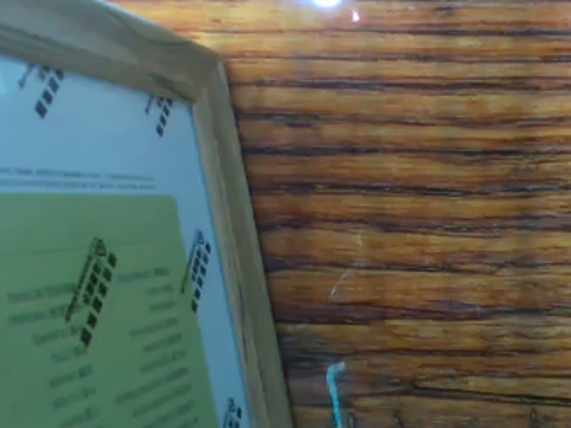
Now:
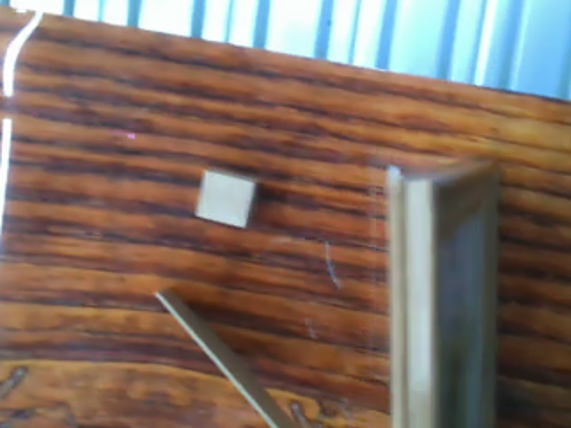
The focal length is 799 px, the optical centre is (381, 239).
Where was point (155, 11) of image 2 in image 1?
out of view
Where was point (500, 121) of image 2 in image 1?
[221, 8]
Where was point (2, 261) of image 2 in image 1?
out of view
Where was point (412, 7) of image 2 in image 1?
out of view
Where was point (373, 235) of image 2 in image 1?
hidden
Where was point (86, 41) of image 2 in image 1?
out of view
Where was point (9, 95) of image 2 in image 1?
out of view
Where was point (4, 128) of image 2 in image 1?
out of view
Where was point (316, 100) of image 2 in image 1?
out of view
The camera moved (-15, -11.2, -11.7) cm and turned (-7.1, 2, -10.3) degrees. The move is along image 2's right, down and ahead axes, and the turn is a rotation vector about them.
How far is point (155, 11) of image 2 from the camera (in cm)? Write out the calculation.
Match in image 1: out of view, so can't triangulate
Depth ≈ 50.8 cm
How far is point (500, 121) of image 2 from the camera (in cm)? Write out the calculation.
Match in image 1: (221, 8)
Lens distortion: small
Without the rotation = (221, 8) rotated by (7.1, -2, 10.3) degrees = (239, -135)
Parallax in x = 239 - 500 = -261 px
Pixels from centre = 239 - 381 = -142 px
Depth = (focal length * move right - pixels from centre * move ahead) / parallax = (799 * (-15) - (-142) * (-11.7)) / (-261) = (-11985 - 1661.4) / (-261) = -13646.4 / (-261) = 52.3 cm
